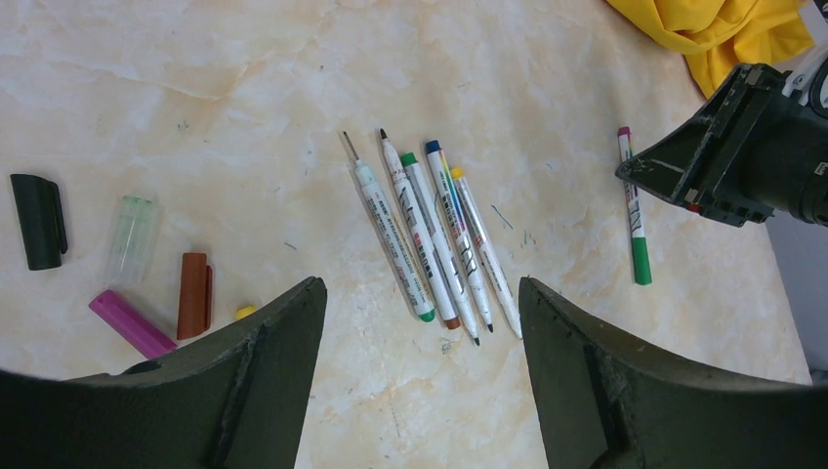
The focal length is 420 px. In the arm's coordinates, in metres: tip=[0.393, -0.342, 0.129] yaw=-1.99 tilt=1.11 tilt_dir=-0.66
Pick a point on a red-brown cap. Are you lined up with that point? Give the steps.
Red-brown cap: pixel (196, 273)
Going straight down, the gripper lands at: (338, 299)
Gap right in the image ≈ -0.075 m
Gap up in the image ≈ 0.010 m
Image right, in the arm's axes = (cos(yaw), sin(yaw)) = (cos(-1.99), sin(-1.99)) = (-0.407, -0.913)
Image up, in the arm's axes = (-sin(yaw), cos(yaw)) = (0.913, -0.407)
Move = gap right × image right + gap up × image up = -0.075 × (-0.407, -0.913) + 0.010 × (0.913, -0.407) = (0.040, 0.064) m
Goal = tip + move = (0.393, -0.342) + (0.040, 0.064) = (0.433, -0.278) m
Length of the move = √(0.040² + 0.064²) = 0.075 m
Lined up (within 0.02 m)? 0.075 ≥ 0.02, so no
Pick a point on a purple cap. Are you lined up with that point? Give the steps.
Purple cap: pixel (110, 307)
Going straight down, the gripper lands at: (338, 299)
Gap right in the image ≈ -0.108 m
Gap up in the image ≈ -0.006 m
Image right, in the arm's axes = (cos(yaw), sin(yaw)) = (cos(-1.99), sin(-1.99)) = (-0.407, -0.913)
Image up, in the arm's axes = (-sin(yaw), cos(yaw)) = (0.913, -0.407)
Move = gap right × image right + gap up × image up = -0.108 × (-0.407, -0.913) + (-0.006) × (0.913, -0.407) = (0.038, 0.101) m
Goal = tip + move = (0.393, -0.342) + (0.038, 0.101) = (0.431, -0.241) m
Length of the move = √(0.038² + 0.101²) = 0.108 m
Lined up (within 0.02 m)? 0.108 ≥ 0.02, so no
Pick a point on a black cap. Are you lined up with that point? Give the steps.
Black cap: pixel (38, 209)
Going straight down, the gripper lands at: (338, 299)
Gap right in the image ≈ -0.138 m
Gap up in the image ≈ 0.035 m
Image right, in the arm's axes = (cos(yaw), sin(yaw)) = (cos(-1.99), sin(-1.99)) = (-0.407, -0.913)
Image up, in the arm's axes = (-sin(yaw), cos(yaw)) = (0.913, -0.407)
Move = gap right × image right + gap up × image up = -0.138 × (-0.407, -0.913) + 0.035 × (0.913, -0.407) = (0.088, 0.112) m
Goal = tip + move = (0.393, -0.342) + (0.088, 0.112) = (0.481, -0.230) m
Length of the move = √(0.088² + 0.112²) = 0.142 m
Lined up (within 0.02 m)? 0.142 ≥ 0.02, so no
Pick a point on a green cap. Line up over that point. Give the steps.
Green cap: pixel (640, 241)
Going straight down, the gripper lands at: (338, 299)
Gap right in the image ≈ 0.267 m
Gap up in the image ≈ 0.054 m
Image right, in the arm's axes = (cos(yaw), sin(yaw)) = (cos(-1.99), sin(-1.99)) = (-0.407, -0.913)
Image up, in the arm's axes = (-sin(yaw), cos(yaw)) = (0.913, -0.407)
Move = gap right × image right + gap up × image up = 0.267 × (-0.407, -0.913) + 0.054 × (0.913, -0.407) = (-0.059, -0.266) m
Goal = tip + move = (0.393, -0.342) + (-0.059, -0.266) = (0.334, -0.608) m
Length of the move = √((-0.059)² + (-0.266)²) = 0.272 m
Already lined up (within 0.02 m)? 0.272 ≥ 0.02, so no
